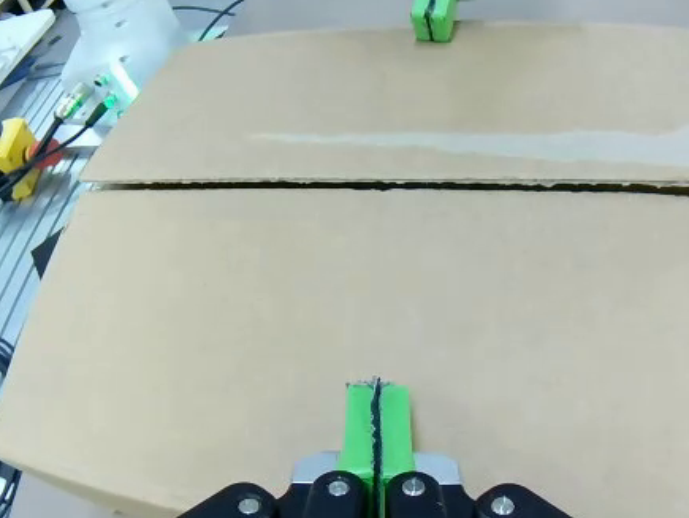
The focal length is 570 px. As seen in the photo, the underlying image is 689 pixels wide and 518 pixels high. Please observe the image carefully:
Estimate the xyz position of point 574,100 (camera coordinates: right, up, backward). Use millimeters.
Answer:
(94, 65, -218)

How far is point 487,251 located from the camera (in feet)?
0.607

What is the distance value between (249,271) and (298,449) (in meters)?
0.067

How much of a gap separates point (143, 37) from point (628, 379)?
0.640 metres

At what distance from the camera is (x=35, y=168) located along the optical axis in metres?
0.647

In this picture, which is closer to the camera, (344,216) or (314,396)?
(314,396)

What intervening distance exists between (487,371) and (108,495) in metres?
0.124

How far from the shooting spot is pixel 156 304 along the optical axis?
0.195 meters

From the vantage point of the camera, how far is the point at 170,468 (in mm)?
162

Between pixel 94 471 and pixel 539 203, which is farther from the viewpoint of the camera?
pixel 539 203

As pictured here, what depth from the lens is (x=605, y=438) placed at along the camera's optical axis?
13.6 cm

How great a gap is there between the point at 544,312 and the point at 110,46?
618 mm

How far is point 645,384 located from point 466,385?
5.1 cm

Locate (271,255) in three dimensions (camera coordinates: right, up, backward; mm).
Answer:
(-25, 1, -197)

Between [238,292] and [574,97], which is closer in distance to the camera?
[238,292]

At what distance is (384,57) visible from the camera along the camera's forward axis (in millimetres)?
261

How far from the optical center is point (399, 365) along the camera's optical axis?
16.2 cm

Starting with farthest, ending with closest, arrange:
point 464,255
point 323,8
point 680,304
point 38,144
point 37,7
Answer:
point 37,7, point 38,144, point 323,8, point 464,255, point 680,304

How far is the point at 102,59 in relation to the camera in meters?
0.621

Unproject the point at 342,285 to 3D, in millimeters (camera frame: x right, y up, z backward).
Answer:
(-1, -9, -184)

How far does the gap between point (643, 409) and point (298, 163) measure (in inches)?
5.99

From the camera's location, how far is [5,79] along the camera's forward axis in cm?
83.4

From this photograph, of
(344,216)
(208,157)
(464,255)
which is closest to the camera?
(464,255)
